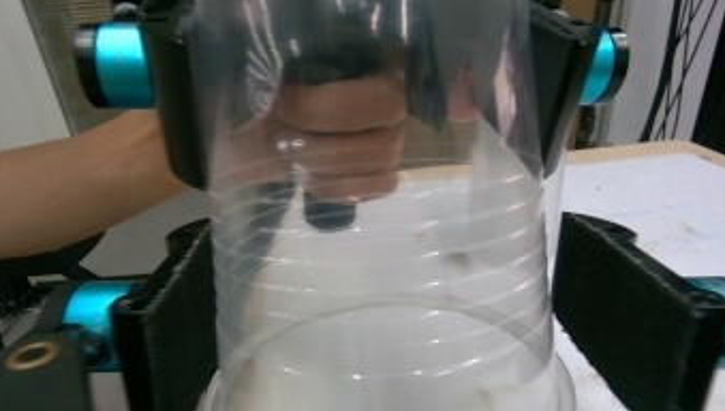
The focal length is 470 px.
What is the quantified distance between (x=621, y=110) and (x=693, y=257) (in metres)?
1.763

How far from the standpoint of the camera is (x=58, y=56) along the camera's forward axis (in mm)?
2183

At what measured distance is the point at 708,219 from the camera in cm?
43.1

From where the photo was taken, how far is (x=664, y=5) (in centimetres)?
171.1

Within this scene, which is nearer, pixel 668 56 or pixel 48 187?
pixel 48 187

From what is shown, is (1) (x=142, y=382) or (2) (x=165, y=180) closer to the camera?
(1) (x=142, y=382)

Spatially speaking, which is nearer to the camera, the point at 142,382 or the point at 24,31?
the point at 142,382

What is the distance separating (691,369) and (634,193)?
482 millimetres

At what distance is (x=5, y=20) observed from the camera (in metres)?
2.072

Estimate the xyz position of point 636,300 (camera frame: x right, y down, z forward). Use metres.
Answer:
(0.044, 0.015, 0.076)

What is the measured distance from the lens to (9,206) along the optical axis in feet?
1.058

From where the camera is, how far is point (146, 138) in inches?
11.81

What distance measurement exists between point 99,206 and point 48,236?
0.179 feet

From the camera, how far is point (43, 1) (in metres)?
2.083

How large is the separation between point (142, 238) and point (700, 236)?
1.904 metres

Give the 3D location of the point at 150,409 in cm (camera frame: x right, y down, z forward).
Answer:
(-3.1, 3.0, 6.6)

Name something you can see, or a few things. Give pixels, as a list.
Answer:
- cup [373,287]

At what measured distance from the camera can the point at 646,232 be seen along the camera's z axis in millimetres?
417
